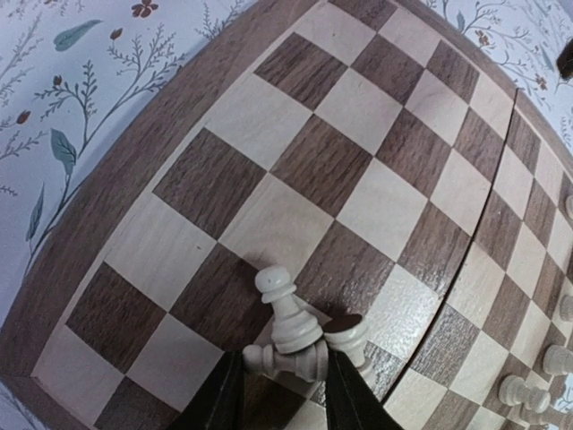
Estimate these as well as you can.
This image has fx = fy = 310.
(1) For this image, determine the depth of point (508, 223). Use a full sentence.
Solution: Along the camera's viewing axis, point (508, 223) is 12.4 cm out.
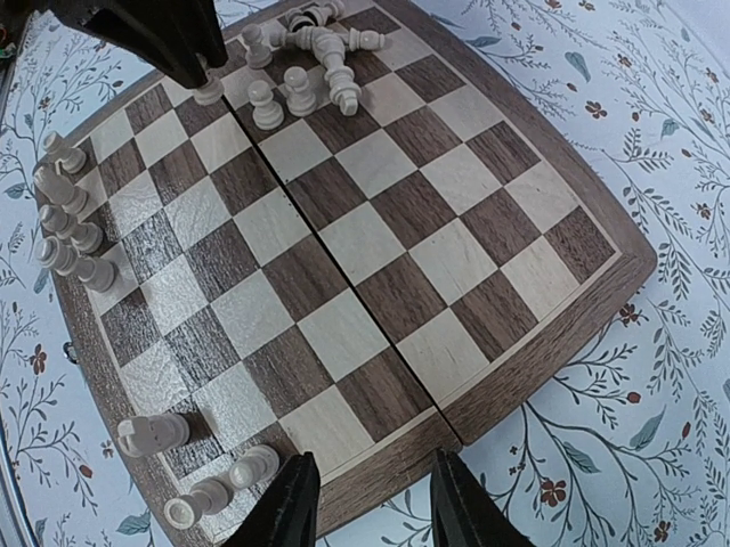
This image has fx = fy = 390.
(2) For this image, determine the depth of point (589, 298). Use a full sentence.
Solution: Along the camera's viewing axis, point (589, 298) is 16.3 cm out.
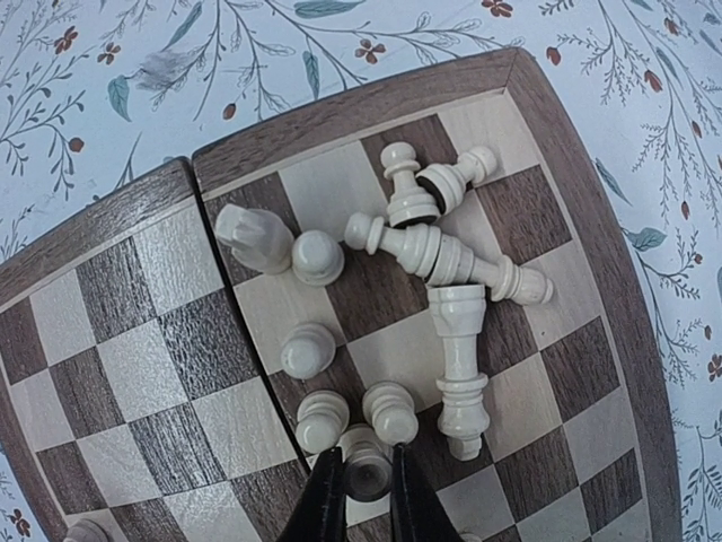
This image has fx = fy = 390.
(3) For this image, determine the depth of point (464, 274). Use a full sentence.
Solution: Along the camera's viewing axis, point (464, 274) is 11.0 cm out.
